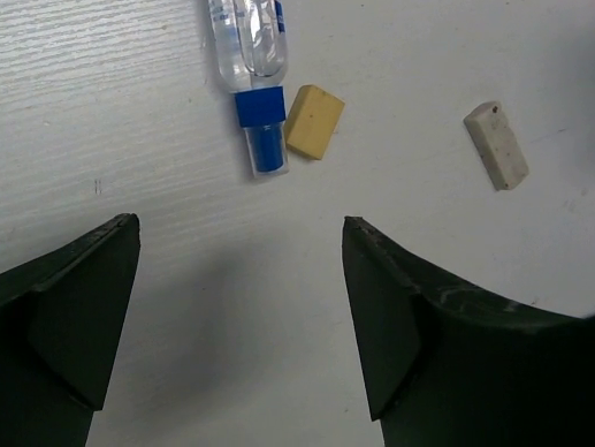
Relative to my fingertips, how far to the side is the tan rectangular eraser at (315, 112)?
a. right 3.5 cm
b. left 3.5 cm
a.
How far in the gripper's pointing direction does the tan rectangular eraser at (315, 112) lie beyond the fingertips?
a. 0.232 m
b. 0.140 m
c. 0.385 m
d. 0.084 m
d.
